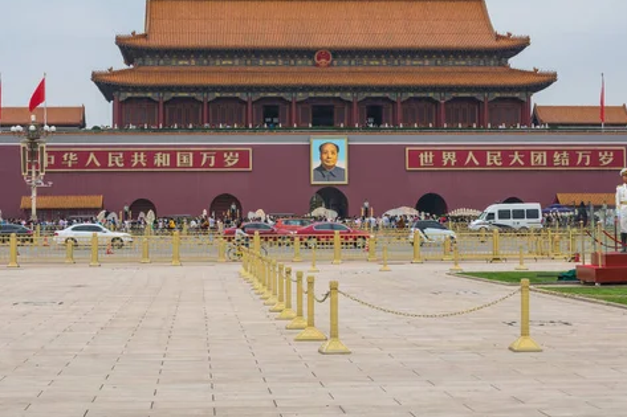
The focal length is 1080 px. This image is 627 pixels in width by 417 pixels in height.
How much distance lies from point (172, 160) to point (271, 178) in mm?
4739

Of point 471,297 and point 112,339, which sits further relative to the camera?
point 471,297

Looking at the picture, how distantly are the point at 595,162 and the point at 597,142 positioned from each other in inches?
39.5

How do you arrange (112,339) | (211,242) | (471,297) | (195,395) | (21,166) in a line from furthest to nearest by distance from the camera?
(21,166), (211,242), (471,297), (112,339), (195,395)

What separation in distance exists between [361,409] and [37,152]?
132 ft

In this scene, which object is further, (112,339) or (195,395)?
(112,339)

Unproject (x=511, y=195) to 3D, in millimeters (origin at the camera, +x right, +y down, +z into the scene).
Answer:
(9552, -644, 52545)

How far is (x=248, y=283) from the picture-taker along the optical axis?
23574 mm

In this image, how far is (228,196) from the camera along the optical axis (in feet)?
172

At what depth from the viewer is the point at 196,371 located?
35.5 feet

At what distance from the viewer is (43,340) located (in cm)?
1334

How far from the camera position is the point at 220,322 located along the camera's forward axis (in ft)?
50.9

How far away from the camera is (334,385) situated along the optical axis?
9.91 meters

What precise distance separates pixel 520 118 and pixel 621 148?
17.4ft

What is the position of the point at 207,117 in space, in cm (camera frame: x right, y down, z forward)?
(-528, -455, 5370)

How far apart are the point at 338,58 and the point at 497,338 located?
42.7m

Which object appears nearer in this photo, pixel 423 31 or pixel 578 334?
pixel 578 334

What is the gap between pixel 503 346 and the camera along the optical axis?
41.6 ft

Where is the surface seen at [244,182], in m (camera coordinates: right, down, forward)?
(-3.30, -1.27, 51.71)

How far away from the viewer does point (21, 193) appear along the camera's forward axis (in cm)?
5039

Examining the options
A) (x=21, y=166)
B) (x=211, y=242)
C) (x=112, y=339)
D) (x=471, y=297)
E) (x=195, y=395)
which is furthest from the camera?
(x=21, y=166)

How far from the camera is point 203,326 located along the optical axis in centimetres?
1499

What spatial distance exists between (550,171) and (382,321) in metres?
38.8
